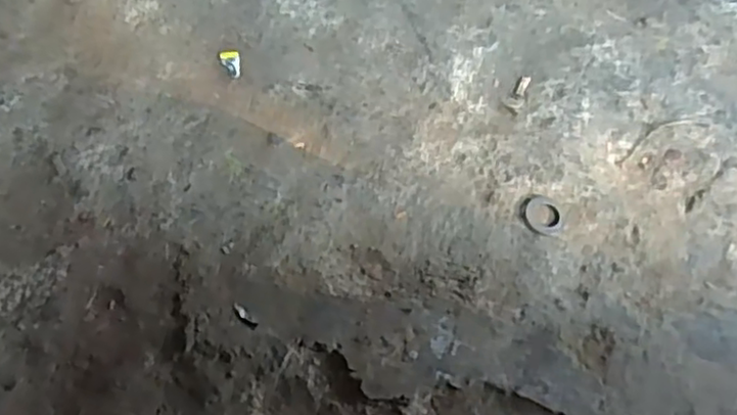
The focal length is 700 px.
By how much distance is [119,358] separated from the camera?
0.666m

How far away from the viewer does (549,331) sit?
2.276ft

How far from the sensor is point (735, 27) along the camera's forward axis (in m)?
0.940

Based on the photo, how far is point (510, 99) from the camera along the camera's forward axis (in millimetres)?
863

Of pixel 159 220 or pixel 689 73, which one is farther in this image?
pixel 689 73

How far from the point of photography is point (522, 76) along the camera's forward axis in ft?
2.905

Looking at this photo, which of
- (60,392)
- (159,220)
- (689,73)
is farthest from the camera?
(689,73)

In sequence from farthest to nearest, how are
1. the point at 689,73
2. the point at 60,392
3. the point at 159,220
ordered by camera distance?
the point at 689,73 > the point at 159,220 > the point at 60,392

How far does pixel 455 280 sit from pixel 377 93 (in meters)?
0.263

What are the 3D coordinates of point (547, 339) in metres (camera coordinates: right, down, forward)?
(0.168, 0.126, 0.689)

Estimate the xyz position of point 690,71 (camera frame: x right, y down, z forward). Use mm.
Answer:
(386, -166, 893)

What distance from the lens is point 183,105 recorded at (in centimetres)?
84.8

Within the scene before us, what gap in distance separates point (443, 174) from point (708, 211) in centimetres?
27.7

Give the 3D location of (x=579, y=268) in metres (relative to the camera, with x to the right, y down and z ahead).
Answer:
(0.213, 0.062, 0.744)

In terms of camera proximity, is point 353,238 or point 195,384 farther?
point 353,238

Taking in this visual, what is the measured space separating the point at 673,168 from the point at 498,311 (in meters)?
0.283

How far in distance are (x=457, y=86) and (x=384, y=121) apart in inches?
4.08

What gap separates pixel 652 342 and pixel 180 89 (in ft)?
1.968

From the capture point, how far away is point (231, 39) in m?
0.918

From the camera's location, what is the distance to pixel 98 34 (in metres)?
0.907

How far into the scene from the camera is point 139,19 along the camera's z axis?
0.920 meters

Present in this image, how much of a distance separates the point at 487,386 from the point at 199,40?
22.60 inches
